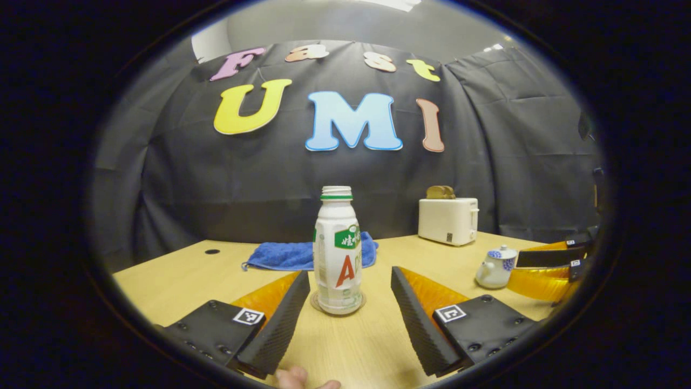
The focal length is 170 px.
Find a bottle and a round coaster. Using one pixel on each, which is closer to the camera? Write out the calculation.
Bottle: pixel (337, 247), depth: about 18.5 cm
Round coaster: pixel (313, 299), depth: about 23.8 cm
Compare the depths: 18.5 < 23.8
Closer to the camera: bottle
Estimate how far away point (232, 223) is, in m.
0.55
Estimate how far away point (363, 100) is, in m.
0.62
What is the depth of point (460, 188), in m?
0.68
